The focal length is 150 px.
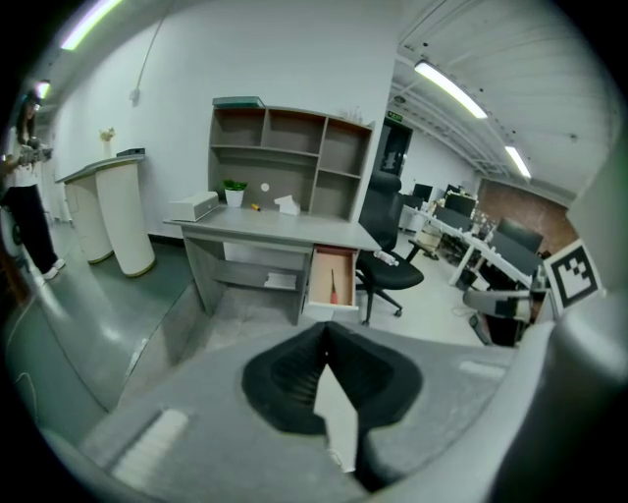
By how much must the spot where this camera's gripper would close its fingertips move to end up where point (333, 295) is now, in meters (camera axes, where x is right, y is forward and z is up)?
(0.048, 0.534, -0.153)

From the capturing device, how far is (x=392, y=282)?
930 mm

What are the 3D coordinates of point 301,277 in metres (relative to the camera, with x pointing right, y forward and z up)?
(-0.132, 1.022, -0.199)

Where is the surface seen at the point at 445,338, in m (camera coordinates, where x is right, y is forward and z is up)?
(1.155, 1.000, -0.826)

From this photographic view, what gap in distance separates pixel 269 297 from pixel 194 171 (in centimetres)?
108.7

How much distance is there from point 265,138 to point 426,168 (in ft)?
13.70

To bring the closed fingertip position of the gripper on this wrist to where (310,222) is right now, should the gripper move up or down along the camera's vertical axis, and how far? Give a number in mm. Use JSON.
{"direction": "up", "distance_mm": 193}

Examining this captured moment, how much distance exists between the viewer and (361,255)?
114.7cm

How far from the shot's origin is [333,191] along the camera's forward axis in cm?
92.0

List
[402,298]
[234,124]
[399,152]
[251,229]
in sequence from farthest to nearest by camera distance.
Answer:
1. [399,152]
2. [402,298]
3. [234,124]
4. [251,229]

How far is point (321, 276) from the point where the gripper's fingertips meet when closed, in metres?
0.57

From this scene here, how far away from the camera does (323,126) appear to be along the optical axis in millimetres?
714

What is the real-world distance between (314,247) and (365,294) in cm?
101.0

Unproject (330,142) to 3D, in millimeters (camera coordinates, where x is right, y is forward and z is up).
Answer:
(56, 772, 633)

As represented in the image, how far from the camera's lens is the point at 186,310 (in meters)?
0.68

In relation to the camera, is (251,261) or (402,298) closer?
(251,261)

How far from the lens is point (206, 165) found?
737 mm

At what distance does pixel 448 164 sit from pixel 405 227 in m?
2.27

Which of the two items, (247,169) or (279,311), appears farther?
(279,311)

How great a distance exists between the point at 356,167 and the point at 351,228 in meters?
0.39

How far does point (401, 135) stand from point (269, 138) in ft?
12.61

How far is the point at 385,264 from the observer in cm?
108.9

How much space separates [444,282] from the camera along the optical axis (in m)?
1.86

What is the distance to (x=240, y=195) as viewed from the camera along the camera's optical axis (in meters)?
0.76

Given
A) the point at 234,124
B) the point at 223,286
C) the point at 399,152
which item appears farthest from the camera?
the point at 399,152

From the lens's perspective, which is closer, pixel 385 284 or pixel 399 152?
pixel 385 284

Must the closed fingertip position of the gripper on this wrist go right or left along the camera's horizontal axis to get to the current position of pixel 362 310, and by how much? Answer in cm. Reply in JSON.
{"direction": "right", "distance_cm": 35.7}
